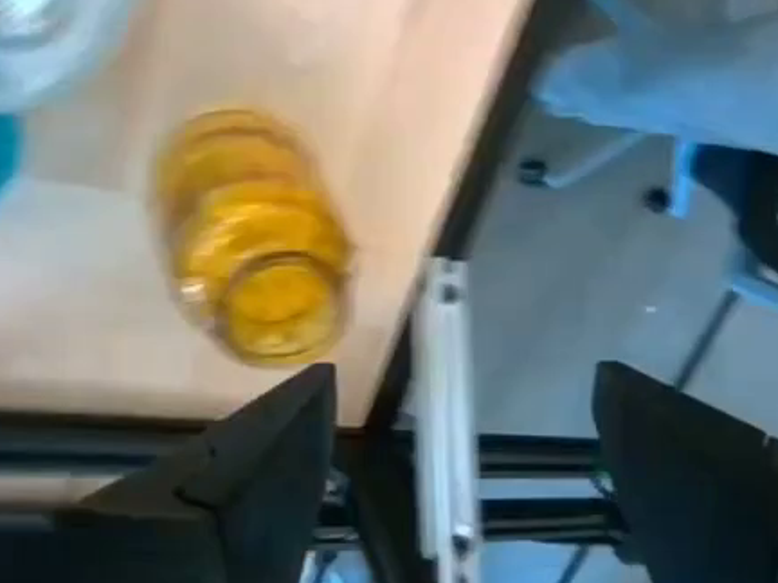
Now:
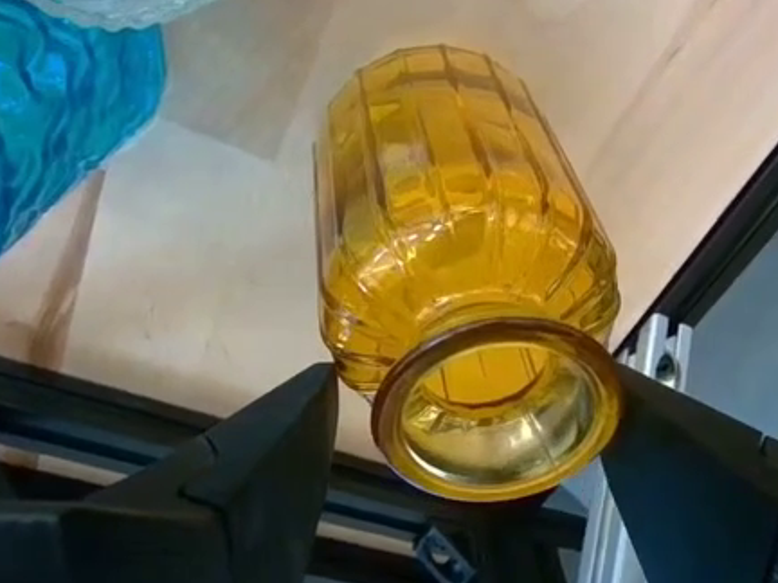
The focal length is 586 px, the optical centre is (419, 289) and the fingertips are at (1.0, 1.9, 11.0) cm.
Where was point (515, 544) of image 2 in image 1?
[383, 466]
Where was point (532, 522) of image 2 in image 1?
[391, 443]
